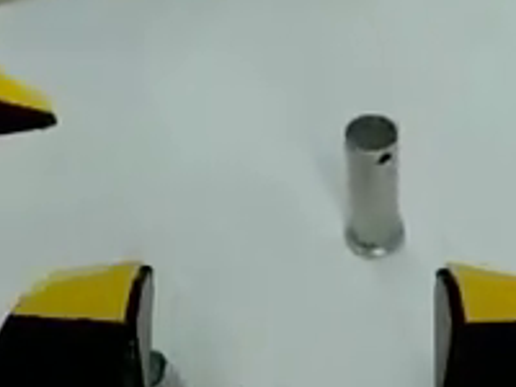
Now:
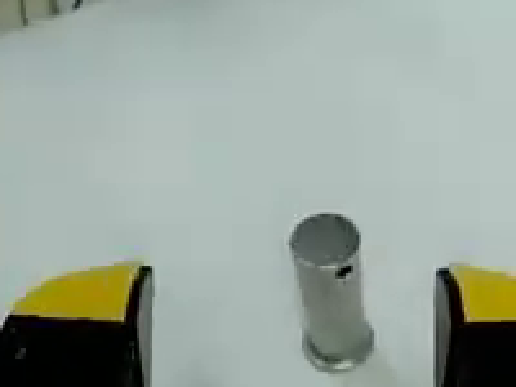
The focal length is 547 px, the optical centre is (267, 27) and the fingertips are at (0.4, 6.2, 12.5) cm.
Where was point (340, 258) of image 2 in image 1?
[382, 146]
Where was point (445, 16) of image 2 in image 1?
out of view
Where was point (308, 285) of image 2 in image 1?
[354, 171]
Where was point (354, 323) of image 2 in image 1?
[389, 215]
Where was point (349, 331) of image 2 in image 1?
[384, 223]
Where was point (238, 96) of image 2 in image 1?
[293, 36]
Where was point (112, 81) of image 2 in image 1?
[178, 22]
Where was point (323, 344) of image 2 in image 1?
[362, 232]
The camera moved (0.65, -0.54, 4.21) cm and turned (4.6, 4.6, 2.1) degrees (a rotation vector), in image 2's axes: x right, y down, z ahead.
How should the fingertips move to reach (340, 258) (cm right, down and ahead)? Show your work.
Match in image 1: (382, 146)
Lens distortion: too large to triangulate
Estimated depth ≈ 13.2 cm
Right of the camera ≈ 1.9 cm
Down from the camera ≈ 6.0 cm
Offset = (right, down, depth) - fingertips = (1.9, 6.0, 13.2) - (0.4, 6.2, 12.5) = (1.5, -0.2, 0.7) cm
Would the fingertips close on that exact spot? maybe
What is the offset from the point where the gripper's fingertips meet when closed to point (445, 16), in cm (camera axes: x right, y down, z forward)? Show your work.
Match in image 1: out of view, so can't triangulate
Estimated depth ≈ 35.1 cm
Right of the camera ≈ 11.8 cm
Down from the camera ≈ -0.7 cm
Offset = (right, down, depth) - fingertips = (11.8, -0.7, 35.1) - (0.4, 6.2, 12.5) = (11.4, -6.9, 22.6) cm
Would the fingertips close on that exact spot? no
